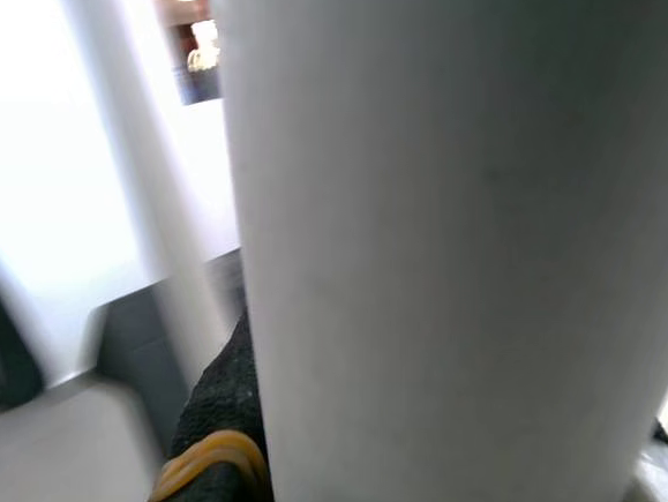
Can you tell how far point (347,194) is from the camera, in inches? About 1.8 in
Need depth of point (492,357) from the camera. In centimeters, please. About 4.8 cm
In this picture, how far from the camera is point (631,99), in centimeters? About 3.8 cm
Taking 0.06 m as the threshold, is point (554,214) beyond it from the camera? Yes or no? No
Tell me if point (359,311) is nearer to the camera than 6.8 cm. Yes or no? Yes
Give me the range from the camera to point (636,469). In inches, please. About 2.5 in
